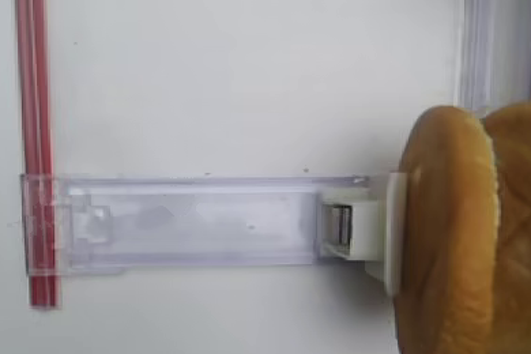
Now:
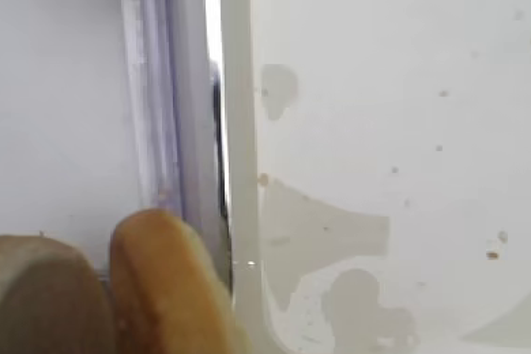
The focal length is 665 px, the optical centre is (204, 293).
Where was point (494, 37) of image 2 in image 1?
out of view
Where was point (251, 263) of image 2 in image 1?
hidden
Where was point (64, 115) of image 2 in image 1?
[410, 52]
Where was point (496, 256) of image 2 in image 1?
out of view
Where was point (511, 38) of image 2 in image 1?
out of view
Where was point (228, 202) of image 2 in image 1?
hidden
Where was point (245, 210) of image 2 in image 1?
hidden
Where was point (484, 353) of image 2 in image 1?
out of view
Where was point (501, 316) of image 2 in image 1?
out of view
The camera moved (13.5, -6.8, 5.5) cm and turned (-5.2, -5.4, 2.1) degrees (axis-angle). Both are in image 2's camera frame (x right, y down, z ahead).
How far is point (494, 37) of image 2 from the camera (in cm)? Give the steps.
Same point in image 1: out of view, so can't triangulate
Depth by eye: about 17.2 cm
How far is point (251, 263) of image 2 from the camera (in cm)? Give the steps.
Same point in image 1: hidden, so can't triangulate
Depth by eye: about 19.0 cm
